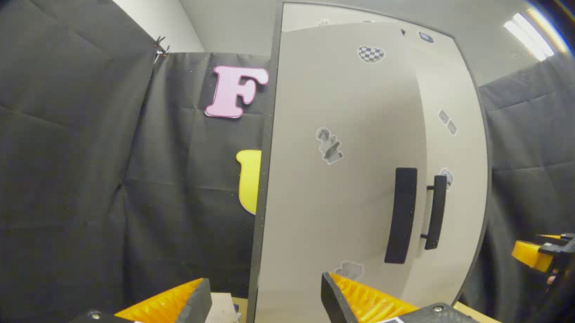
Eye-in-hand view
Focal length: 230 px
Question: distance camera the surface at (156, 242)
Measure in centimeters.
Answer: Roughly 81.3 cm.

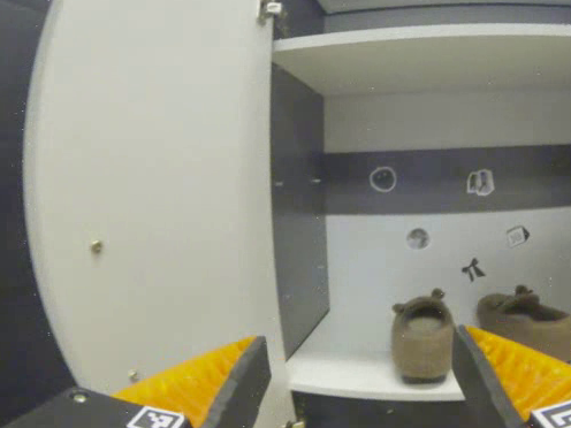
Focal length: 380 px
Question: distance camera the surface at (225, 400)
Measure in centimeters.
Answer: Roughly 10.5 cm.

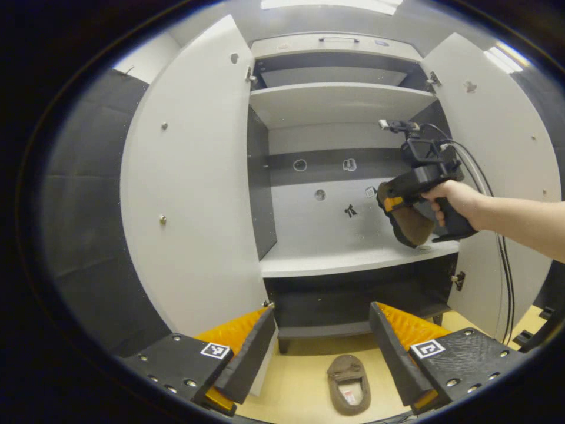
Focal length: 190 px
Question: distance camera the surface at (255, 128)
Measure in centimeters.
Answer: Roughly 44.7 cm.

